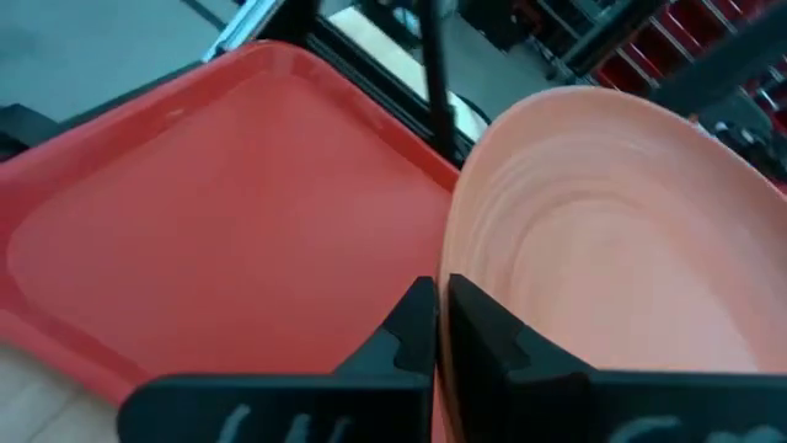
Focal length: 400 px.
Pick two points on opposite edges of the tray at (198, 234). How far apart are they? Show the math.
Real size ~ 34.6 cm
Opposite edges: (10, 342), (422, 141)
Apparent size = sqrt((422 - 10)**2 + (342 - 141)**2) = 458 px
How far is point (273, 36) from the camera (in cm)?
39.3
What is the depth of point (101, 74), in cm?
120.7
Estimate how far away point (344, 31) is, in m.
0.486
